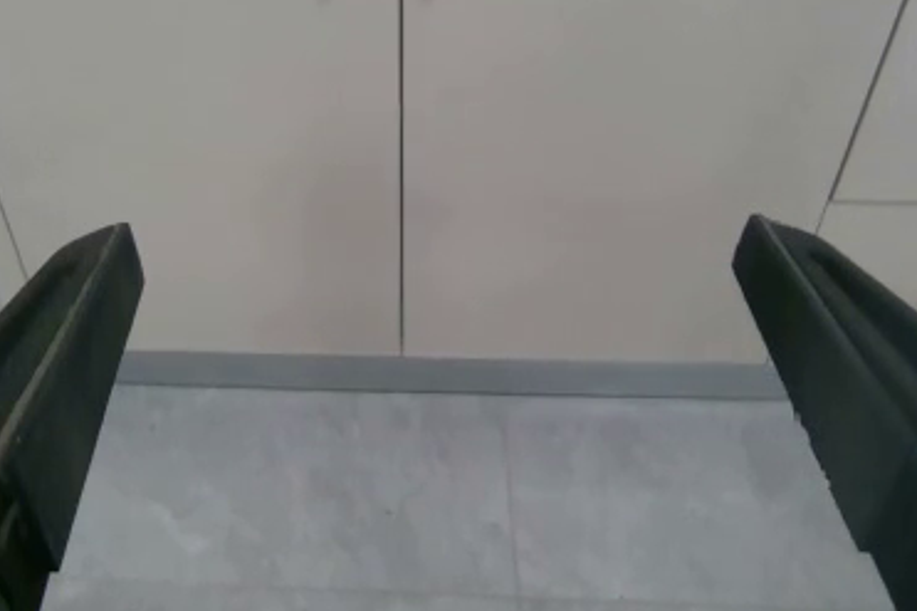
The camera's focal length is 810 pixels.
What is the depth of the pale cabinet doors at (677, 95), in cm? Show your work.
Actual size ≈ 41.1 cm
Opposite edges: (406, 95), (863, 95)
Apparent size = 863 - 406 = 457 px
Depth = focal length · actual size / apparent size = 810 · 41.1 / 457 = 72.8 cm
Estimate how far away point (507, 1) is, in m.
0.678
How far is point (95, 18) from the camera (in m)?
0.707
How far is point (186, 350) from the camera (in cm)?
96.5
